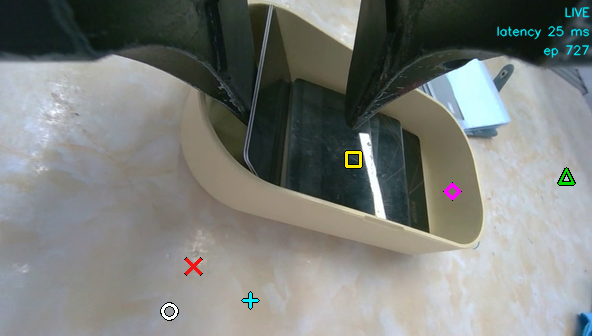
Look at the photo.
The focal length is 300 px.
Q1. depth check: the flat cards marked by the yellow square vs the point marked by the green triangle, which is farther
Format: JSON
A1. {"value": "point marked by the green triangle"}

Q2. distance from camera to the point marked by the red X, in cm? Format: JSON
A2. {"value_cm": 13.1}

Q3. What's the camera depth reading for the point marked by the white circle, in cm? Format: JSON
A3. {"value_cm": 12.1}

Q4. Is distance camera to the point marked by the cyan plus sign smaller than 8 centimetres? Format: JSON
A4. {"value": false}

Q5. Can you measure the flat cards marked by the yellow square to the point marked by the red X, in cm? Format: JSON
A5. {"value_cm": 10.4}

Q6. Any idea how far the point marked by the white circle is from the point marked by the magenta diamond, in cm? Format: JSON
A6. {"value_cm": 18.6}

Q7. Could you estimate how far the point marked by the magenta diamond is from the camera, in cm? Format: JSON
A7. {"value_cm": 20.9}

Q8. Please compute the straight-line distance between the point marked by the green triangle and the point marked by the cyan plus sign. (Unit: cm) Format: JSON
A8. {"value_cm": 53.1}

